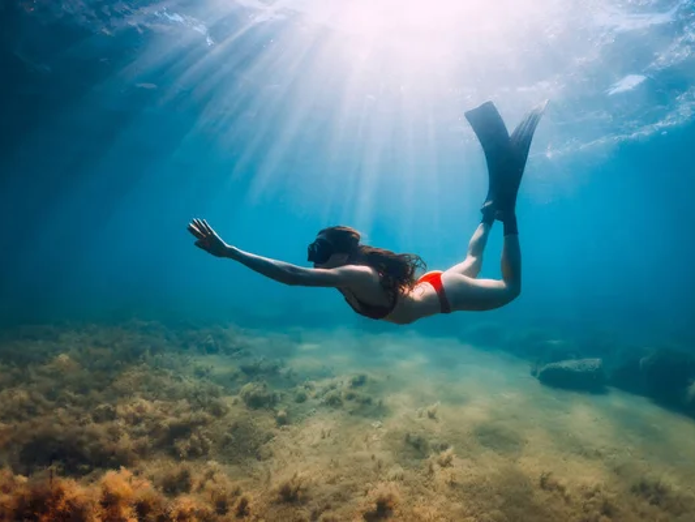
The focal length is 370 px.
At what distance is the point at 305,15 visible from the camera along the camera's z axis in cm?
1642

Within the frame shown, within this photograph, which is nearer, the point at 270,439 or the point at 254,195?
the point at 270,439

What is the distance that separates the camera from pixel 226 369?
13.2 meters

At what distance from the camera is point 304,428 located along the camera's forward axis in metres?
8.08

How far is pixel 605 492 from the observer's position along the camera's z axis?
585 cm

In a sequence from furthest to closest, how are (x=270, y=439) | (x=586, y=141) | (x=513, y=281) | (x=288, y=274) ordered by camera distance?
(x=586, y=141) → (x=270, y=439) → (x=513, y=281) → (x=288, y=274)

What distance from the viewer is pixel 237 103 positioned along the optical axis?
79.8ft

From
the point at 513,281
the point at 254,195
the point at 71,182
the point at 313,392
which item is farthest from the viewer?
the point at 254,195

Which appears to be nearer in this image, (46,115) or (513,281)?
(513,281)

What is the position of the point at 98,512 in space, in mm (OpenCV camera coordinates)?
(-2879, 2917, 4459)

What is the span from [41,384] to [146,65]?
16737 millimetres

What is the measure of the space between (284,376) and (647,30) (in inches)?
819

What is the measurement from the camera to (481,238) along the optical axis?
570cm

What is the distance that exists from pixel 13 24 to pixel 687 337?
43392 mm

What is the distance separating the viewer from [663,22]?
594 inches

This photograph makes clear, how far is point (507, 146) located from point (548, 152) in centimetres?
3190

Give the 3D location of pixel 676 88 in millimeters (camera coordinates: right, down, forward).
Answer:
(18402, -9654, 20078)

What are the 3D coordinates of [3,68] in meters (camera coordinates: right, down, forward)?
(-15.65, -8.77, 17.70)

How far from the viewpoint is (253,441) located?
730 cm

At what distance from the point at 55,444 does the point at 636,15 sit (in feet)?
75.0

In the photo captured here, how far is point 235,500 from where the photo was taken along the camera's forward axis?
17.3 ft

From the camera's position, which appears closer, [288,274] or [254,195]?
[288,274]

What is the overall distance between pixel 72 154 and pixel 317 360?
25936 millimetres
